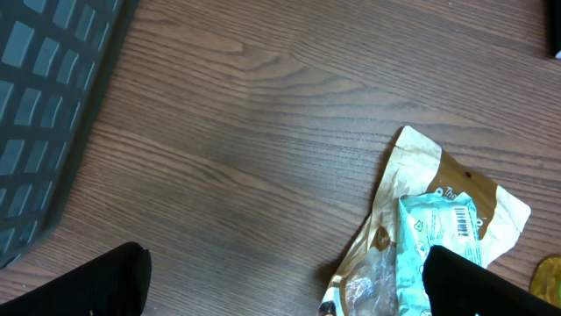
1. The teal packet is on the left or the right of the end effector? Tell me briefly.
right
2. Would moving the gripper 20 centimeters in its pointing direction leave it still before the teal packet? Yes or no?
no
